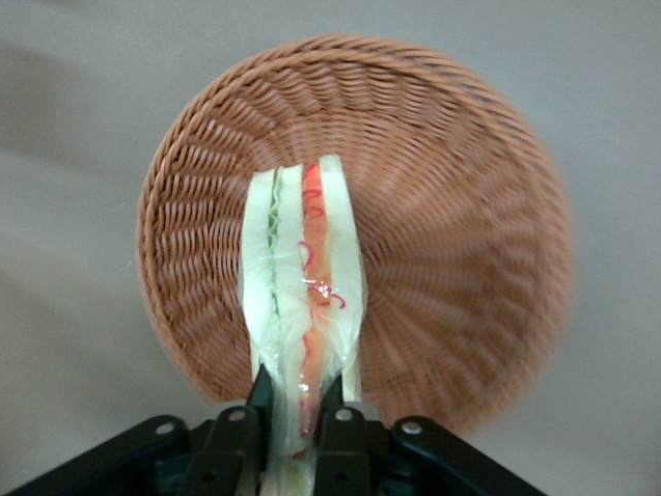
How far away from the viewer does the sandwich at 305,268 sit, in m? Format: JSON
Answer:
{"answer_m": 0.149}
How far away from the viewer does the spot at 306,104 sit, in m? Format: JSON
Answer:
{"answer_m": 0.281}
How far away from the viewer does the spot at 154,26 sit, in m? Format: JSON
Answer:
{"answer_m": 0.311}
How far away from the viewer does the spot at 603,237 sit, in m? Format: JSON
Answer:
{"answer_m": 0.288}
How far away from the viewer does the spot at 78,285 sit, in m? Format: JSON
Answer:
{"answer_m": 0.370}
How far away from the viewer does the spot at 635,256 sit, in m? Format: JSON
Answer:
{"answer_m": 0.287}
